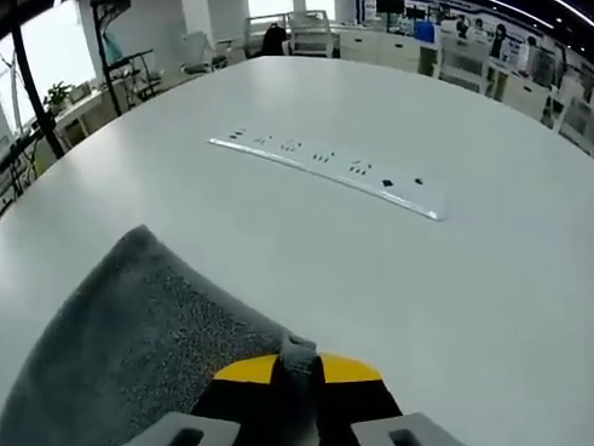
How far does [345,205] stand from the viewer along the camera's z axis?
209 millimetres

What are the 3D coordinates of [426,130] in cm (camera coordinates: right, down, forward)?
(18.0, -13.2, 31.1)

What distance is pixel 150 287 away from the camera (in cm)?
13.7

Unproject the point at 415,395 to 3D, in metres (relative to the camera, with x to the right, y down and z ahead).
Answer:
(0.065, 0.090, 0.103)

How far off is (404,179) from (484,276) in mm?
118

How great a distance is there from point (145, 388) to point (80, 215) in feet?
0.849

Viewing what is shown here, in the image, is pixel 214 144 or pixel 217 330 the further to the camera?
pixel 214 144

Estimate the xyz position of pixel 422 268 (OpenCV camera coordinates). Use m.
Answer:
(0.087, 0.030, 0.160)

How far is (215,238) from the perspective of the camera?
193mm

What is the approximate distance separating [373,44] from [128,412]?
2.682 metres

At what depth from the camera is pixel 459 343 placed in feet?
0.393

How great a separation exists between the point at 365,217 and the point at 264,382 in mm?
149

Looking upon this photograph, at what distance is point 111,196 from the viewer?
0.834ft

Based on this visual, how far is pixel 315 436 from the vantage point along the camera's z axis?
9.3 centimetres

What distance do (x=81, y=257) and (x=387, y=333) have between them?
10.87 inches

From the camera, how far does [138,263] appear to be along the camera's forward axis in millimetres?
148

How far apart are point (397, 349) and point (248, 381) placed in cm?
8.9

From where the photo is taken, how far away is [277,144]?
28.8cm

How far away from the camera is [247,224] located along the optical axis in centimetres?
20.0

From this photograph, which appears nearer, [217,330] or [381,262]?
[217,330]

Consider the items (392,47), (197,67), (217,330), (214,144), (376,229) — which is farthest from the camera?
(197,67)

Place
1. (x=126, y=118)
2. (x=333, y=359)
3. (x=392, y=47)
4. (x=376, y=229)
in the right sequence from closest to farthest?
(x=333, y=359), (x=376, y=229), (x=126, y=118), (x=392, y=47)
